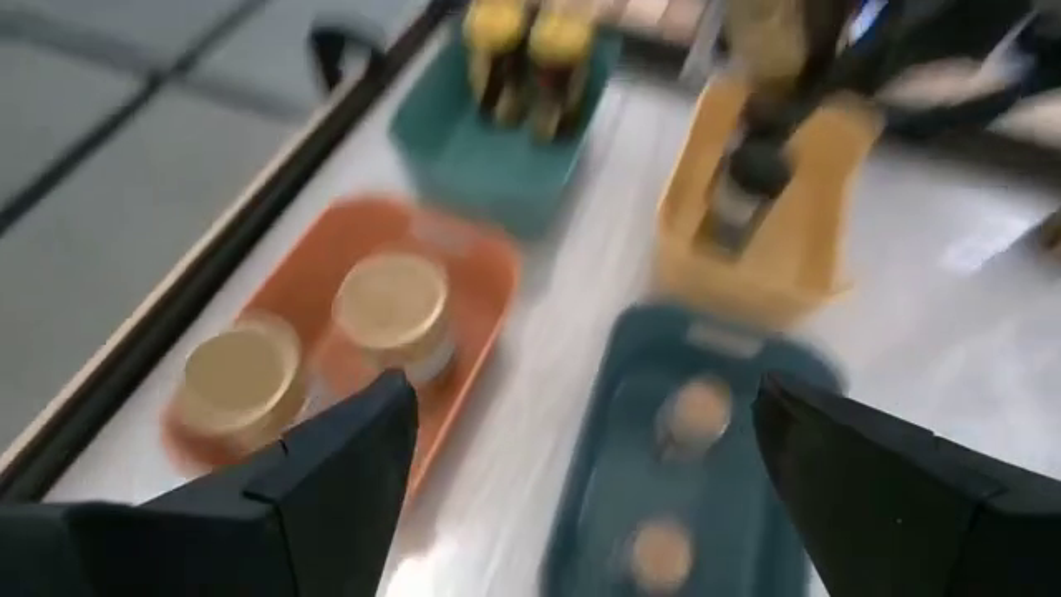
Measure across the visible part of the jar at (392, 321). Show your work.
Actual span: about 5.6 cm
Opposite edges: (338, 327), (447, 315)
Span in the image = sqrt((447 - 338)^2 + (327 - 315)^2) = 110 px
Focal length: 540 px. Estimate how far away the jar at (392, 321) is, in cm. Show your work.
Distance = focal length * actual span / span in the image = 540 * 5.6 / 110 = 27.5 cm
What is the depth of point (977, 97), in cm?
48.5
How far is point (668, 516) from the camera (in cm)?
34.4
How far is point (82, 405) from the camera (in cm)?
35.2
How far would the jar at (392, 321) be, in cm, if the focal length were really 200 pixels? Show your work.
Distance = focal length * actual span / span in the image = 200 * 5.6 / 110 = 10.2 cm
